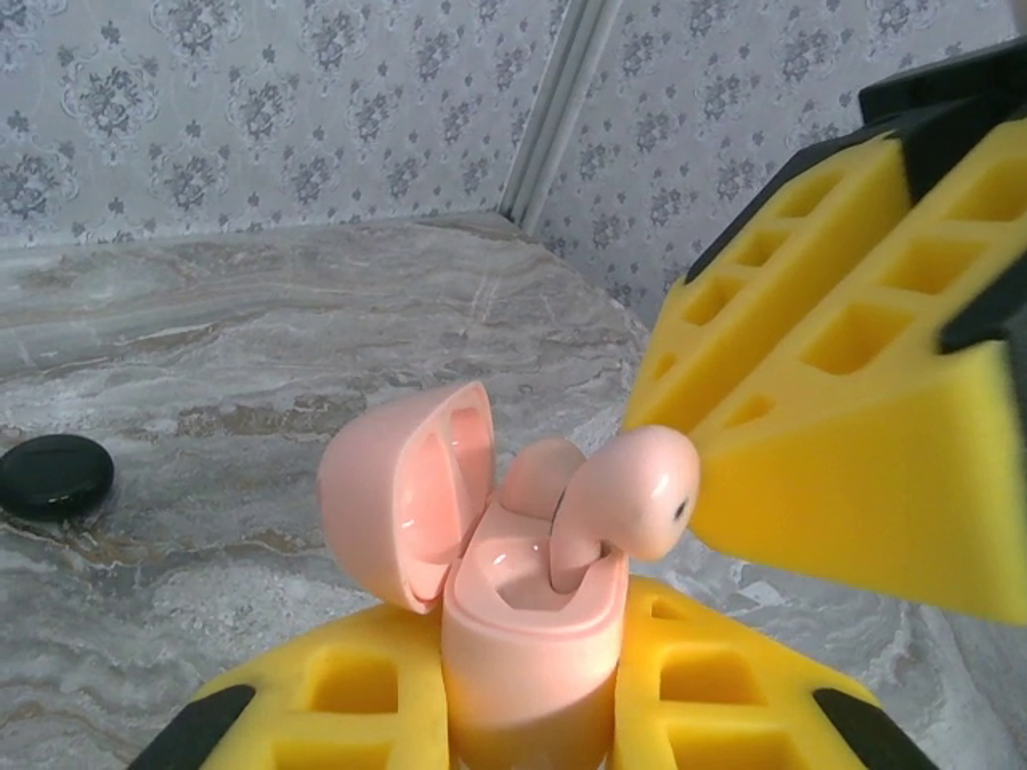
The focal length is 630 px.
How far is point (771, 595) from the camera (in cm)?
43.8
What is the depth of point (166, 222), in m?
0.535
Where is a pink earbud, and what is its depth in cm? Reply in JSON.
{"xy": [634, 490], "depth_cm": 6.5}
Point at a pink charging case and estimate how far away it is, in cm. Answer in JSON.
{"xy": [530, 626], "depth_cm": 6.3}
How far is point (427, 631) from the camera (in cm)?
7.4
